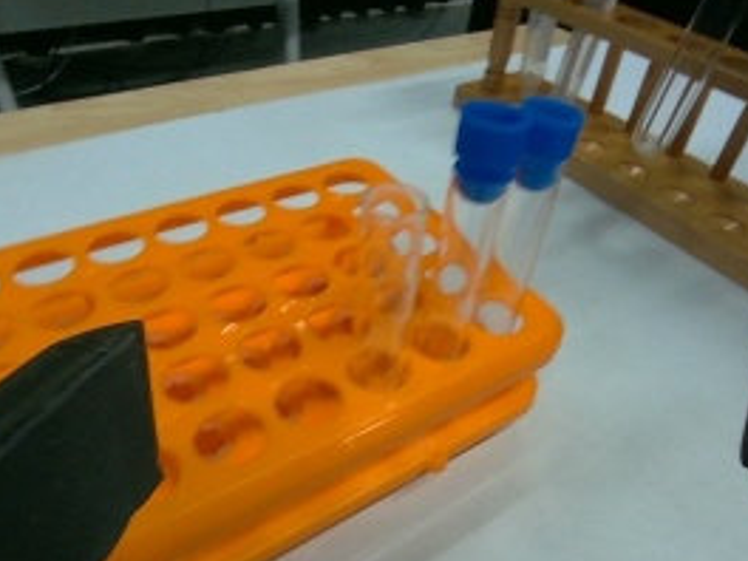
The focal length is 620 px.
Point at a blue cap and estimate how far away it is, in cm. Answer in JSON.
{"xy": [494, 126], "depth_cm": 13.4}
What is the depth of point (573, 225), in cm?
32.7
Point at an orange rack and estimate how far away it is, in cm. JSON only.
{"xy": [287, 443], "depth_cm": 15.4}
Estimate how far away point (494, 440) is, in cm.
22.0
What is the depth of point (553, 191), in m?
0.165
